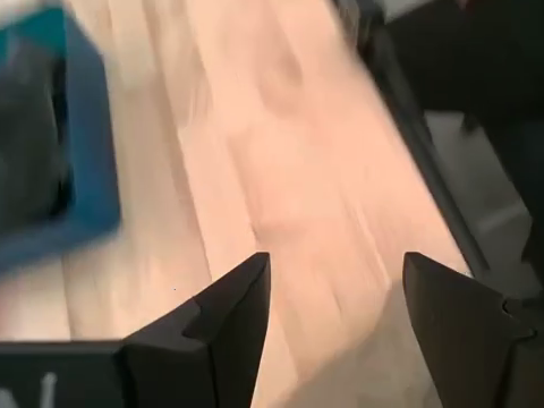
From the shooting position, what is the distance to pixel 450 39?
359 mm

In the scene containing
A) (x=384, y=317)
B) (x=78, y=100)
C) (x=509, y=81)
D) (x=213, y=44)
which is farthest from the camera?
(x=213, y=44)

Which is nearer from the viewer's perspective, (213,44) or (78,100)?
(78,100)

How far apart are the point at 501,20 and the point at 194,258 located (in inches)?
15.17

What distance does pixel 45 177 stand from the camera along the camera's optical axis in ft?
1.093

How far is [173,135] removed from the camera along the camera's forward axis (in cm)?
39.3

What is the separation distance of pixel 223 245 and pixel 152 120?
16.7cm

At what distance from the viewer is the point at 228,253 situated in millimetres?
333

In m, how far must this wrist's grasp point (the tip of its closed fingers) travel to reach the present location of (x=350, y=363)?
0.203

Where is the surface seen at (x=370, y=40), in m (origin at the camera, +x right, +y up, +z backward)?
(0.104, 0.173, -0.379)

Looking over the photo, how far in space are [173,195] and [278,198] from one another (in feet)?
0.342

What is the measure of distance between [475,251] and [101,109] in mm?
392

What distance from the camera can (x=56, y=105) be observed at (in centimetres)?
35.7

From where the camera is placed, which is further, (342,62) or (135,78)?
(135,78)

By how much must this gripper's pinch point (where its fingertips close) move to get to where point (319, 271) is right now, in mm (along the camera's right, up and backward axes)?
(20, -37, -201)

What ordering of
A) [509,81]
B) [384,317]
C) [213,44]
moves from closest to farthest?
[384,317]
[509,81]
[213,44]

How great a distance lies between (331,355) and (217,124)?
0.248 meters

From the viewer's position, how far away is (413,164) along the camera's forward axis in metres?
0.323

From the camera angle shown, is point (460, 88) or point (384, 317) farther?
point (460, 88)

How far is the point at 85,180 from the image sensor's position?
0.333 metres

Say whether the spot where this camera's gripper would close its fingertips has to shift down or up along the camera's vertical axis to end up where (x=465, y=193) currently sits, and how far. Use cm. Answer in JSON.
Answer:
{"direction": "up", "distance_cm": 2.9}

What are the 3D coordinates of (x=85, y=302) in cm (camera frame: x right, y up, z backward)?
(-16.9, -8.9, -34.8)

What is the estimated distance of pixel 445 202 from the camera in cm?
30.4

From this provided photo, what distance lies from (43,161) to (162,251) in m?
0.127

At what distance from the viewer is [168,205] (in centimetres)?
36.5

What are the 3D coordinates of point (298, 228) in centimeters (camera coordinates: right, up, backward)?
(2.4, -2.2, -32.7)

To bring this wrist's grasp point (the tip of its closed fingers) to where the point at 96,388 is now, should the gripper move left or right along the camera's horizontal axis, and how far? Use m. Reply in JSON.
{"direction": "left", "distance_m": 0.038}
